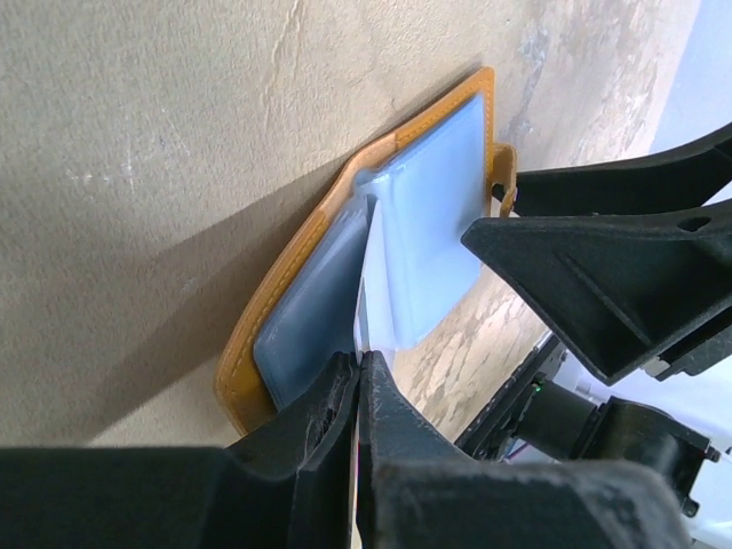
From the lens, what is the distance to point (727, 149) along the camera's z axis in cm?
19.3

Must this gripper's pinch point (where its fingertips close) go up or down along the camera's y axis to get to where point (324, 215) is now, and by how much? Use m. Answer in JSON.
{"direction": "up", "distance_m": 0.044}

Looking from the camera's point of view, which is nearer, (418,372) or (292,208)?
(292,208)

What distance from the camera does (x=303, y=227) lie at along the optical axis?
146 mm

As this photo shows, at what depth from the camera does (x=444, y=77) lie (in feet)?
0.575

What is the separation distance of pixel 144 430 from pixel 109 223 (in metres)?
0.061

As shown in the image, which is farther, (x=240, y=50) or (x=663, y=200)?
(x=663, y=200)

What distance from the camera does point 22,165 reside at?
89 mm

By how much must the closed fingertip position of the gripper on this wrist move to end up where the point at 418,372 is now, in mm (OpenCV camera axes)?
(30, 27, 119)

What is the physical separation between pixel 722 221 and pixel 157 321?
0.532ft

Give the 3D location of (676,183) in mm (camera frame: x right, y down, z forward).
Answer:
(135, -39, 206)

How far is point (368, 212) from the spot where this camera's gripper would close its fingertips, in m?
0.047

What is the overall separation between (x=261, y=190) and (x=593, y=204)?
0.163 meters

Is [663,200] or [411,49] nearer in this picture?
[411,49]

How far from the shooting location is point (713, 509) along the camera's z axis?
1.129 ft

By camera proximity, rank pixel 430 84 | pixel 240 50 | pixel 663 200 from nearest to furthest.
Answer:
pixel 240 50 → pixel 430 84 → pixel 663 200

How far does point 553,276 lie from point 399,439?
125 millimetres

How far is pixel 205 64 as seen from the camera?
0.351ft

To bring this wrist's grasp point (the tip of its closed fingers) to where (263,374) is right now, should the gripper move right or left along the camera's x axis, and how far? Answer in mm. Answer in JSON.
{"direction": "left", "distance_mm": 25}

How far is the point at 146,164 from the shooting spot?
0.347 feet

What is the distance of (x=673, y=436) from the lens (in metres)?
0.373

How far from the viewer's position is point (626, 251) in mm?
162

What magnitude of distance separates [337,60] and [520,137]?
14.4 cm

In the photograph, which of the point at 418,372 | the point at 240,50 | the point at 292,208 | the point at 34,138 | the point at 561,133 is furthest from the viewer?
the point at 561,133

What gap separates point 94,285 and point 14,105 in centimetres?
3.8

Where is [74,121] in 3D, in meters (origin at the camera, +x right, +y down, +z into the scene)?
(-0.054, -0.028, 0.092)

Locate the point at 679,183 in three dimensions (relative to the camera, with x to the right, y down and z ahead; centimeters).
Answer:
(13.6, -3.9, 20.6)
